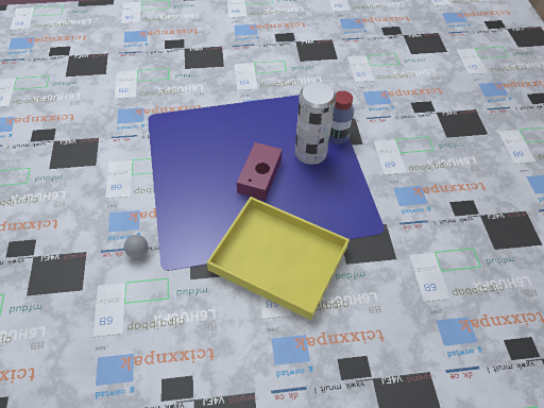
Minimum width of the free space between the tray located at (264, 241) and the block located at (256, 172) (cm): 1.6 cm
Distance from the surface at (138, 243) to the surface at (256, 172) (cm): 20.7 cm
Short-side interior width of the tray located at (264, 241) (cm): 11.9 cm
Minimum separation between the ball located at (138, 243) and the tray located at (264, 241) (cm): 9.0 cm
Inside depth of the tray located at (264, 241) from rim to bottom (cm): 2.0 cm
